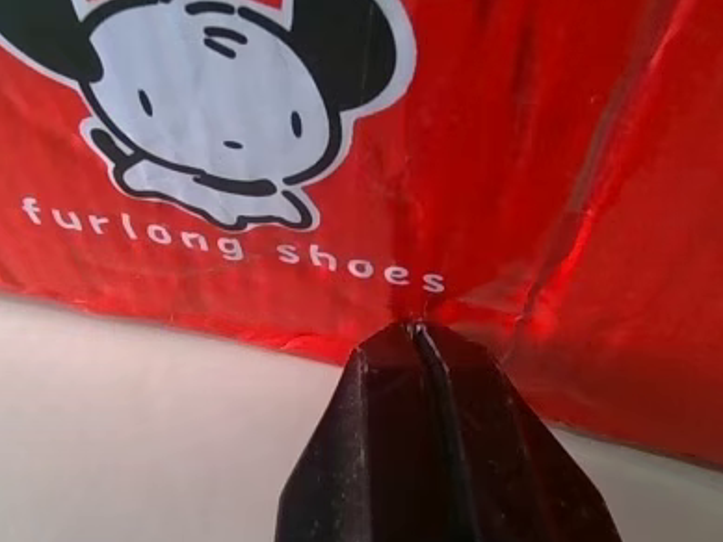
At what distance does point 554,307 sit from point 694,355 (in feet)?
0.060

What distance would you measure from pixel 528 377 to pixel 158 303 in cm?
5.6

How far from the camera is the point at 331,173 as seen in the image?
8.4 centimetres

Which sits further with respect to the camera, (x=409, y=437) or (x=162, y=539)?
(x=162, y=539)

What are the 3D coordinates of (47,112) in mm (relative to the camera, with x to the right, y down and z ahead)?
(-36, -18, 85)

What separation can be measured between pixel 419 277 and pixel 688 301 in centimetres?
3.2

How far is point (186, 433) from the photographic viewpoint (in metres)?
0.115

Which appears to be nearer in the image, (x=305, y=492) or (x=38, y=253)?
(x=305, y=492)

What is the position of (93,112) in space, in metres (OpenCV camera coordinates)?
(-0.030, -0.018, 0.084)

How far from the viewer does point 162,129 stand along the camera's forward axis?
0.084 metres

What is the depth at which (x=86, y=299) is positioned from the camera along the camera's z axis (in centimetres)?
11.7

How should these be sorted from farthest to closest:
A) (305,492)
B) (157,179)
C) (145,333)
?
(145,333), (157,179), (305,492)

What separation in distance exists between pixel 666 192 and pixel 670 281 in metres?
0.014

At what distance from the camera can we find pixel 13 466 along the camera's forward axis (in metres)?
0.112

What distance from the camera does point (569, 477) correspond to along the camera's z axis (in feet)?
0.214

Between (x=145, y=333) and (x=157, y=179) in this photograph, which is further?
(x=145, y=333)

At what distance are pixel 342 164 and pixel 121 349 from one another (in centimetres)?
6.2

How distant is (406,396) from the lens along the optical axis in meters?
0.071

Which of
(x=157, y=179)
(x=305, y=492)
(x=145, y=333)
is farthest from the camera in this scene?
(x=145, y=333)

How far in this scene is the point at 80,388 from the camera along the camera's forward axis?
4.69 inches

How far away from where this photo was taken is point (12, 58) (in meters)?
0.081

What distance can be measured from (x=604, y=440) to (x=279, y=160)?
0.065 metres

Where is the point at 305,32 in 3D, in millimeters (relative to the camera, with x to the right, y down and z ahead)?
(-5, -23, 71)
